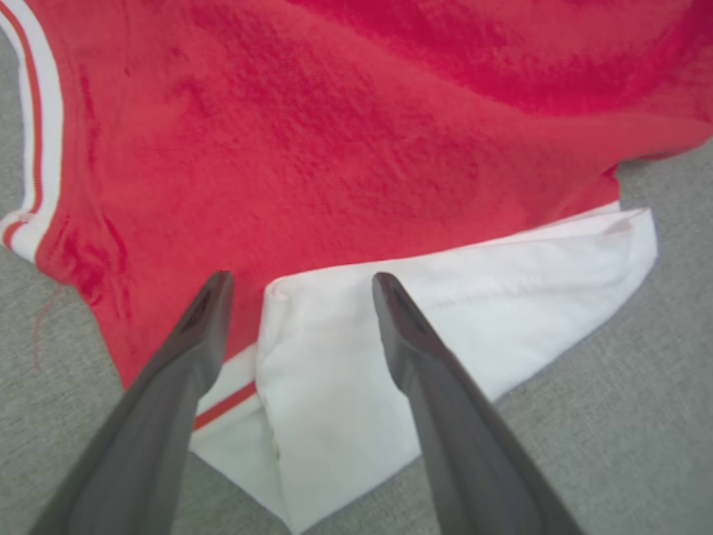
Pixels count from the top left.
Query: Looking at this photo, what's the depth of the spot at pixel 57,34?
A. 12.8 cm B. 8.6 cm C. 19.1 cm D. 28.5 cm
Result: A.
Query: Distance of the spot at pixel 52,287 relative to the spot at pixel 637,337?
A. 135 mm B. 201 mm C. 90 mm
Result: B.
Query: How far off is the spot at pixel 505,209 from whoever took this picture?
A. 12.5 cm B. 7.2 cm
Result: A.
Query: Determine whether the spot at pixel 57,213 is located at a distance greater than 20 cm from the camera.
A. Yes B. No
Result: B.
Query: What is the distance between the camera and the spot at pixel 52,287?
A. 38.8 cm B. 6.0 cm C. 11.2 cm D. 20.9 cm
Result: C.
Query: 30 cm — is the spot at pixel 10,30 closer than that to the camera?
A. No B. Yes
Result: B.
